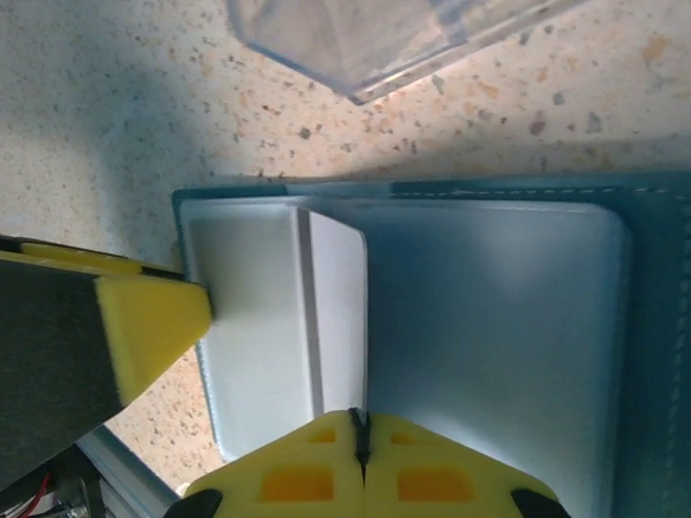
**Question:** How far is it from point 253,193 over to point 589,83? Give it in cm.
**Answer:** 9.9 cm

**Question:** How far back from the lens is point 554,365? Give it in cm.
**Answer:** 8.9 cm

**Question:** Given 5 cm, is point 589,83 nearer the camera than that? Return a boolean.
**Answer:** false

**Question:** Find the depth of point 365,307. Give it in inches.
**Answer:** 4.4 in

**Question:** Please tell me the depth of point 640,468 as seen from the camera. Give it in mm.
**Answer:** 85 mm

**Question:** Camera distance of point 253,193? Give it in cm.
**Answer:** 14.7 cm

